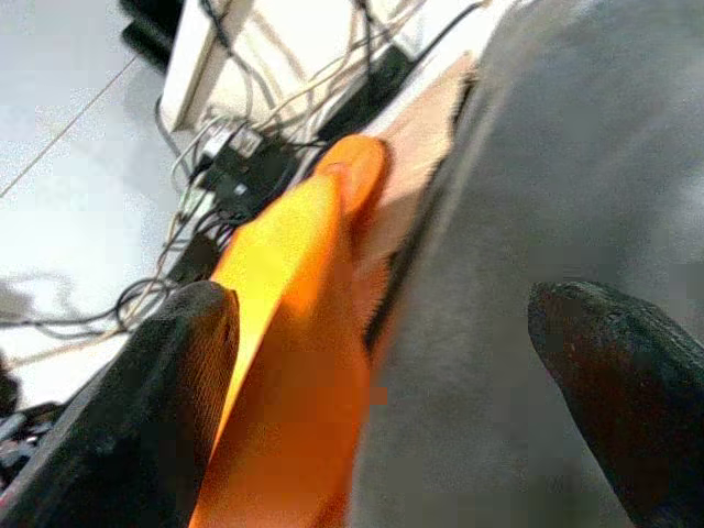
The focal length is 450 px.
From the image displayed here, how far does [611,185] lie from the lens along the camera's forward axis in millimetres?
269

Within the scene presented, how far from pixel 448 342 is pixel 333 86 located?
428mm

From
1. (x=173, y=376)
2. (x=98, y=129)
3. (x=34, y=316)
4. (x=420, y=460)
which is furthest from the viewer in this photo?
(x=98, y=129)

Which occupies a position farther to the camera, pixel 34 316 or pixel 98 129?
pixel 98 129

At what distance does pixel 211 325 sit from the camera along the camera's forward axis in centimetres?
8.0

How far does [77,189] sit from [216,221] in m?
0.33

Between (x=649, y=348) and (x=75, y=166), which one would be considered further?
(x=75, y=166)

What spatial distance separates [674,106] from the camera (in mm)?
256

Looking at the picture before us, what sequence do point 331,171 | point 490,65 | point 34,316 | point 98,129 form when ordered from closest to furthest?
1. point 490,65
2. point 331,171
3. point 34,316
4. point 98,129

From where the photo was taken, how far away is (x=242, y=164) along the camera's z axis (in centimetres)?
65.2

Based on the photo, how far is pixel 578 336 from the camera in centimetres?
8.3

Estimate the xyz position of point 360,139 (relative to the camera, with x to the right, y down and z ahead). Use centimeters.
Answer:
(0.9, -10.1, 37.9)

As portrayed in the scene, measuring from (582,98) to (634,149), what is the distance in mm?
49

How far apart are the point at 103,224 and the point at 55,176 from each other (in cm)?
11.2

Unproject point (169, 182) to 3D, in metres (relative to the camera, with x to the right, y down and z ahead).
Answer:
(-0.336, -0.138, 0.815)

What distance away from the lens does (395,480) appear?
17.0 centimetres

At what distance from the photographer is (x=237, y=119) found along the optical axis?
2.322 ft

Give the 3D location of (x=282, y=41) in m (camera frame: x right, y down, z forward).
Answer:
(-0.083, -0.261, 0.531)

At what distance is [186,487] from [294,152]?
25.03 inches

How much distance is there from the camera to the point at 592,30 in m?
0.24

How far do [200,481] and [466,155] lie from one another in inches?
8.47

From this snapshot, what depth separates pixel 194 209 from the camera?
697 mm

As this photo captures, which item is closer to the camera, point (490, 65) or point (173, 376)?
point (173, 376)
